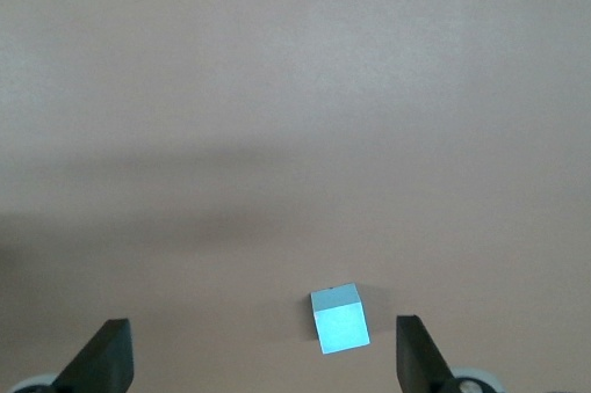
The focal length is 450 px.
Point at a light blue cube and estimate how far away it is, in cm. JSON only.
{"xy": [337, 305], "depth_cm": 56.6}
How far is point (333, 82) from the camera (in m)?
0.57
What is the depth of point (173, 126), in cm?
57.7
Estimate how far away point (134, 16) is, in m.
0.56
